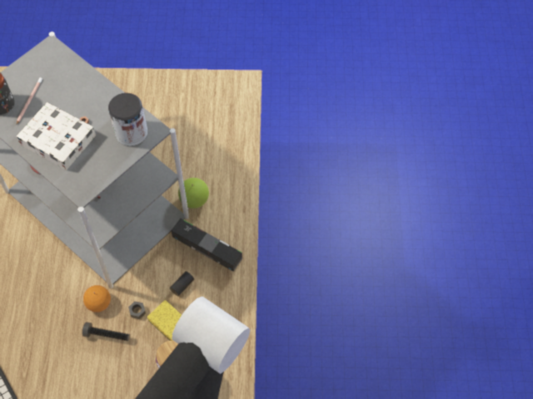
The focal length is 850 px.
Q1. Estimate depth: the nut at [133, 307]. Reply in plain English.
A1. Approximately 2.18 metres.

Q2. At what distance from the camera does the bolt at [103, 332] appear? Reply in plain English.
A2. That's 2.13 metres.

Q3. Camera distance of the battery at [181, 283]? Reply in plain English.
A3. Estimated at 2.19 metres.

Q4. Camera-wise, the can at [127, 119] or pixel [354, 38], which is closer? Reply in plain English.
A4. Looks like the can at [127, 119].

Q5. What distance separates the bolt at [103, 332] from the can at [127, 119]? Reply in plain English.
A5. roughly 0.60 metres

Q6. Tell me the depth offset from pixel [169, 171] to pixel [491, 238]. Reply in plain English.
A6. It's 0.84 metres farther away.

Q7. I'm trying to tell which is farther from the camera, pixel [7, 176] or pixel [186, 377]. Reply in plain English.
A7. Pixel [7, 176] is the farther one.

Q8. Say the depth of pixel [226, 255]. Reply in plain English.
A8. 2.22 metres from the camera.

